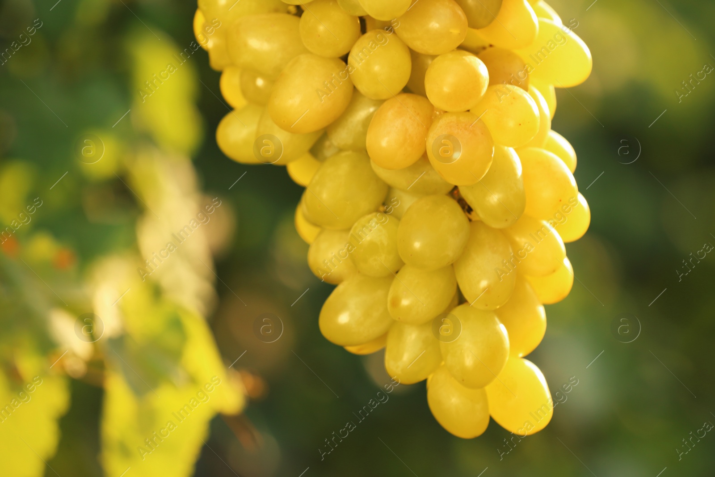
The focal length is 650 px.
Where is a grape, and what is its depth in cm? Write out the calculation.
Position in the image: (485, 268)
Opposite edges: (482, 222), (487, 309)
Size in the image = √((487 - 482)² + (309 - 222)²) = 87 px
Real size ≈ 2.2 cm
Distance from the camera = focal length · real size / size in the image = 650 · 2.2 / 87 = 16.4 cm
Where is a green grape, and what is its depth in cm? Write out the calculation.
Position in the image: (343, 191)
Opposite edges: (308, 219), (371, 168)
Size in the image = √((371 - 308)² + (219 - 168)²) = 81 px
Real size ≈ 2.1 cm
Distance from the camera = focal length · real size / size in the image = 650 · 2.1 / 81 = 16.9 cm
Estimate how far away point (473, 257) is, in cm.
16.2
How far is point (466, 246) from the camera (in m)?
0.165
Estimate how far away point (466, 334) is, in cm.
16.2
